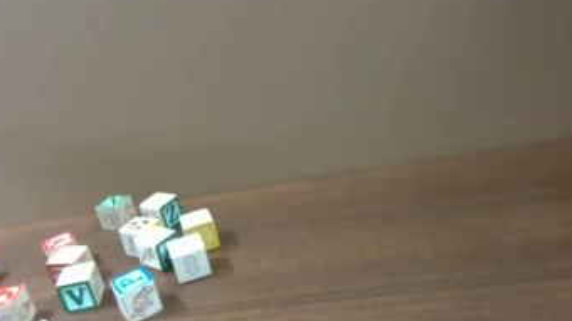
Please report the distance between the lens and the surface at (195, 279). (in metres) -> 0.473 metres
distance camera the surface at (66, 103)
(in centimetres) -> 60.8 centimetres
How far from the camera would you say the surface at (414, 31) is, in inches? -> 22.7 inches
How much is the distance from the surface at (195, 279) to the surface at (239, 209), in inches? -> 5.2 inches
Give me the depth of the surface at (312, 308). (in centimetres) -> 40.9 centimetres
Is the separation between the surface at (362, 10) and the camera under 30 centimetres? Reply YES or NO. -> NO
